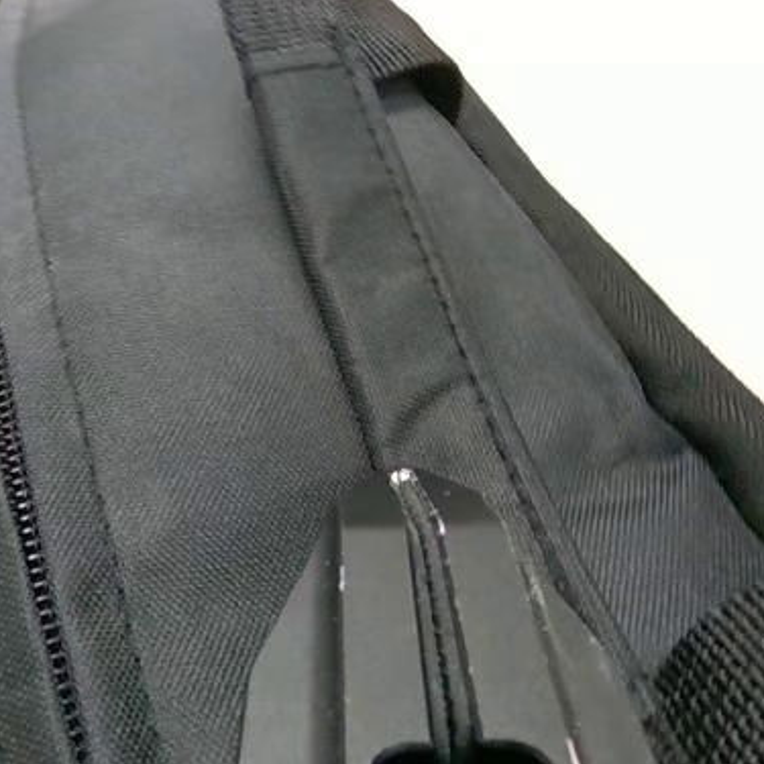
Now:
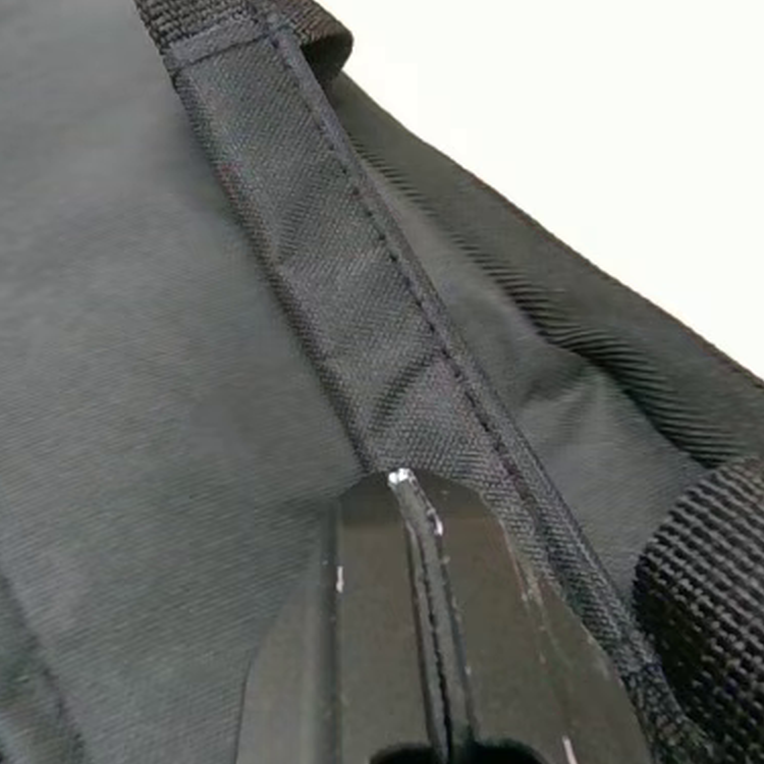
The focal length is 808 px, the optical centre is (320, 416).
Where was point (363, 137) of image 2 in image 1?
[512, 171]
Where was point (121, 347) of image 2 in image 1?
[258, 300]
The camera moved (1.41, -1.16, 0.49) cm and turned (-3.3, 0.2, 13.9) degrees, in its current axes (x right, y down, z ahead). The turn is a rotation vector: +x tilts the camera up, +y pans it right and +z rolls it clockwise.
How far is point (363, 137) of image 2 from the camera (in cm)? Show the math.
Same point in image 1: (512, 171)
Lens distortion: small
Corrected for the turn = (512, 171) rotated by (3.3, -0.2, -13.9) degrees = (442, 80)
Parallax in x = 442 - 363 = 79 px
Pixels from centre = 442 - 320 = 122 px
Depth = (focal length * move right - pixels from centre * move ahead) / parallax = (808 * 1.41 - 122 * 0.49) / 79 = (1139.28 - 59.78) / 79 = 1079.5 / 79 = 13.7 cm
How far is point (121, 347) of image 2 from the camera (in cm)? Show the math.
Same point in image 1: (258, 300)
Lens distortion: small
Corrected for the turn = (258, 300) rotated by (3.3, -0.2, -13.9) degrees = (223, 271)
Parallax in x = 223 - 121 = 102 px
Pixels from centre = 223 - 320 = -97 px
Depth = (focal length * move right - pixels from centre * move ahead) / parallax = (808 * 1.41 - (-97) * 0.49) / 102 = (1139.28 - (-47.53)) / 102 = 1186.81 / 102 = 11.6 cm
